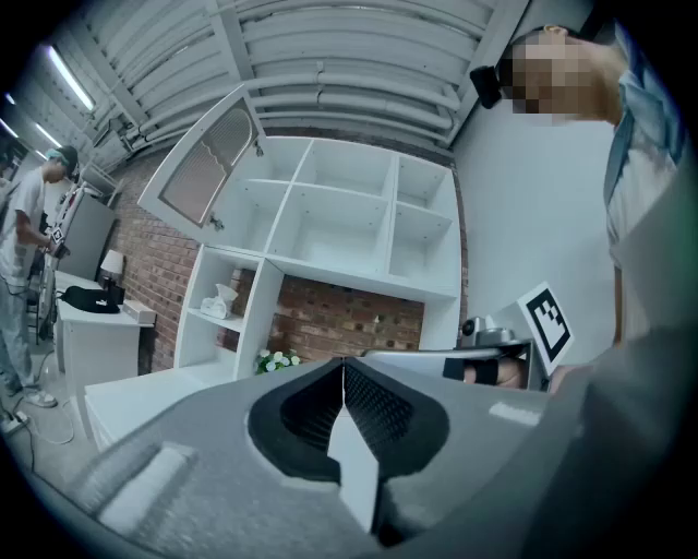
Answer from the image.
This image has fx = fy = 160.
Tell me if the spot at (293,364) is farther away than the spot at (495,230). Yes or no?
no
distance from the spot at (430,311) to the spot at (495,230) (centimeters)?
~60.7 cm
How far is it from the spot at (326,358) over to the spot at (293,364) (centimeters)?
~21.4 cm
The spot at (293,146) — depth (centimeters)?
~70.5 cm
The spot at (257,161) vs the spot at (230,195): is the first one nearer the camera? Yes or no?
no
Q: distance between the spot at (230,195) and the spot at (257,161) (centimeters)?
~26.7 cm
How far back from the lens is the spot at (326,358) (centimeters)?
~74.9 cm
